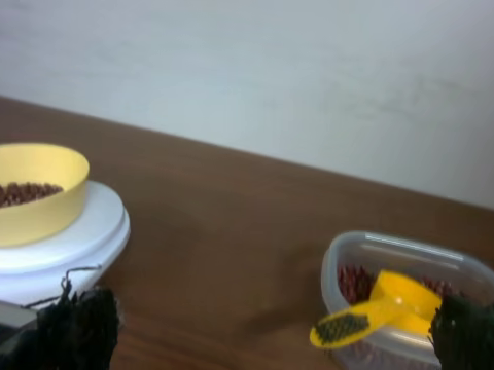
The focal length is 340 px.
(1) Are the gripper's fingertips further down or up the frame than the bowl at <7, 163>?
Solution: down
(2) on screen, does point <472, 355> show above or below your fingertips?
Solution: below
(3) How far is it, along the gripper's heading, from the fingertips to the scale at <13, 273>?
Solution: about 5.4in
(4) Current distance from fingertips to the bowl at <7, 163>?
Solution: about 14.1in
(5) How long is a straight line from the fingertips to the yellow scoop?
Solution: about 7.7in
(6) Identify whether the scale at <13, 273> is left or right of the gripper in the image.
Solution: left
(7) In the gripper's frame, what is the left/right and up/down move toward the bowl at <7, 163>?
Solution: left: 10.7in / down: 1.8in
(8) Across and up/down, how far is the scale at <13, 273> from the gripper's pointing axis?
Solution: left: 8.4in / down: 4.1in
